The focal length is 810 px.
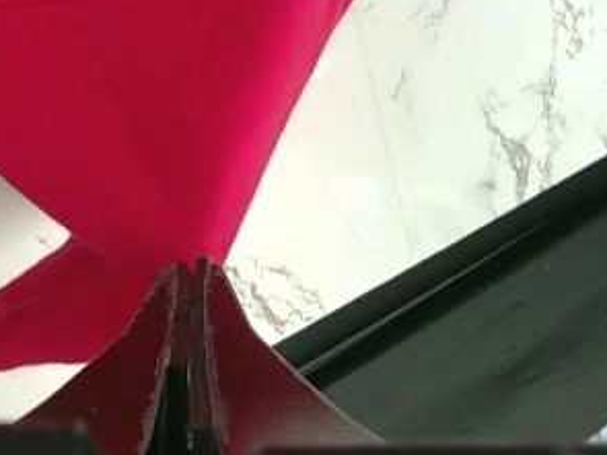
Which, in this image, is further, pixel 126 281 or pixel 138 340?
pixel 126 281

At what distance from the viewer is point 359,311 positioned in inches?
13.98

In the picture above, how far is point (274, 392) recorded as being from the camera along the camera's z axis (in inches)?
3.47

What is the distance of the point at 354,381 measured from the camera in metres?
0.358

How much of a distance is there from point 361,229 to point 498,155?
83mm

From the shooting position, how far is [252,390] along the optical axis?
0.089 metres

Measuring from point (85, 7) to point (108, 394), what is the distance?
0.181 meters

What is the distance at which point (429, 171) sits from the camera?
0.362 metres

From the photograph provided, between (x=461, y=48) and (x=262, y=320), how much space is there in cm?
14.7

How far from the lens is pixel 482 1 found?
361 millimetres

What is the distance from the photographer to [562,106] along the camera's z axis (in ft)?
1.320

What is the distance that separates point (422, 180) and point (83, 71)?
0.176 metres

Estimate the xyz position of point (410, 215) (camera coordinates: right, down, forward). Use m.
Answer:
(0.045, -0.006, 0.360)

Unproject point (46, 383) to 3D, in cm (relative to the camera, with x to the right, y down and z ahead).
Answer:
(-9.1, 5.5, 27.9)

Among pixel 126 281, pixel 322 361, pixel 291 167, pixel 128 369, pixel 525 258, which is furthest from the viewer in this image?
pixel 525 258

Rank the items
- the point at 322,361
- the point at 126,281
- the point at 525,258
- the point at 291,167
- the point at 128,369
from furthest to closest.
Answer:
1. the point at 525,258
2. the point at 322,361
3. the point at 291,167
4. the point at 126,281
5. the point at 128,369

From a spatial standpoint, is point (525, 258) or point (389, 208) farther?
point (525, 258)

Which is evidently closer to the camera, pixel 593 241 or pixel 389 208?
pixel 389 208

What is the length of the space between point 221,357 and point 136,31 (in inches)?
6.50

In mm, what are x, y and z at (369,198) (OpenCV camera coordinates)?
(27, -12, 346)

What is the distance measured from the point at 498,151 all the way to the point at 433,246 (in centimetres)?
5.5

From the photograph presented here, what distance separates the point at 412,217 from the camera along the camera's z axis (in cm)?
36.1

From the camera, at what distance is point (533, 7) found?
1.244ft
